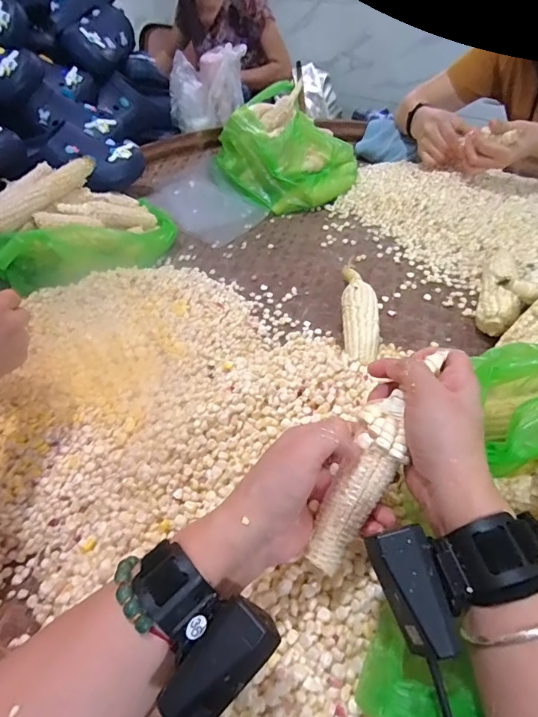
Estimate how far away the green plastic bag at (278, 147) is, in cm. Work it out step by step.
Edge pixels: (240, 106), (328, 203)
Real span ≈ 27.9 cm
Apparent span = √((328 − 240)² + (203 − 106)²) = 131 px
Focal length ≈ 440 px
Depth = focal length × real span / apparent span = 440 × 27.9 / 131 = 93.7 cm
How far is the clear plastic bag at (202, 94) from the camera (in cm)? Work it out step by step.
Edge pixels: (218, 46), (217, 128)
Real span ≈ 20.8 cm
Apparent span = √((218 − 217)² + (128 − 46)²) = 82 px
Depth = focal length × real span / apparent span = 440 × 20.8 / 82 = 111.6 cm
